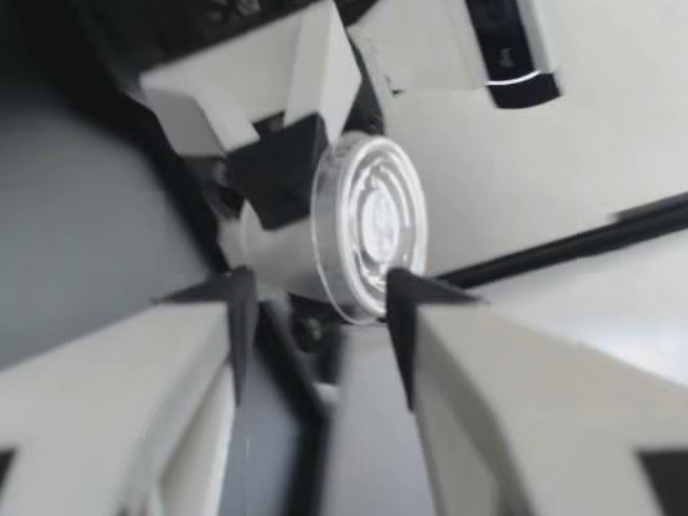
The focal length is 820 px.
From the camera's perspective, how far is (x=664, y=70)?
2.539 feet

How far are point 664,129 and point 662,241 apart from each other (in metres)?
0.106

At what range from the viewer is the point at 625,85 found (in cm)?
78.2

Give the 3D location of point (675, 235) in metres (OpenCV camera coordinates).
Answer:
(0.309, -0.021, 0.774)

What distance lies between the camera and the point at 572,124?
0.795 m

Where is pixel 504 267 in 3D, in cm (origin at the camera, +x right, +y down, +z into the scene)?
(15.7, 1.0, 81.4)

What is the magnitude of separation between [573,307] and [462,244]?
123mm

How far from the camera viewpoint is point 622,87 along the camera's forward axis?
30.82 inches

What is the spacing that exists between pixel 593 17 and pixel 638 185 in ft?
0.538

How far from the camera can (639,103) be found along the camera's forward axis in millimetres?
782

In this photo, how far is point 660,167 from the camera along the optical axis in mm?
784

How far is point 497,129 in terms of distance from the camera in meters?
0.809

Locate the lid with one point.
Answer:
[371,219]

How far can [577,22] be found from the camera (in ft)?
2.565

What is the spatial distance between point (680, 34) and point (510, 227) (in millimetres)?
235
